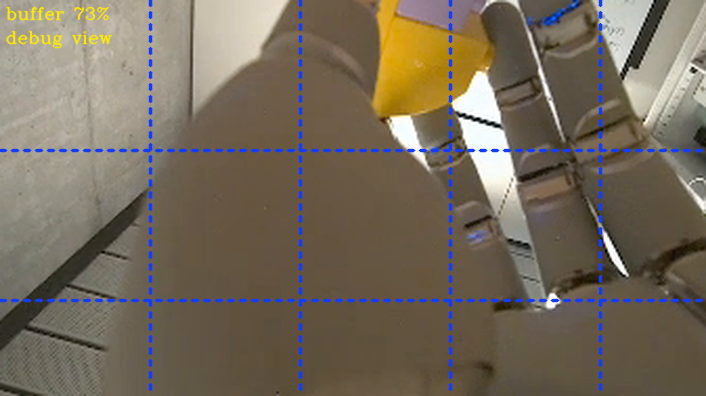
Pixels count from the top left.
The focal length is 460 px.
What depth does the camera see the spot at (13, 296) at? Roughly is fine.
1.6 m
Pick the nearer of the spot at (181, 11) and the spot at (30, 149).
the spot at (30, 149)
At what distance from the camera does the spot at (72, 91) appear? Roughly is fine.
1.7 m
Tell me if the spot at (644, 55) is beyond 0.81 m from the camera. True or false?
true
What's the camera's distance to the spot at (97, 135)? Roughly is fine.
1.9 m
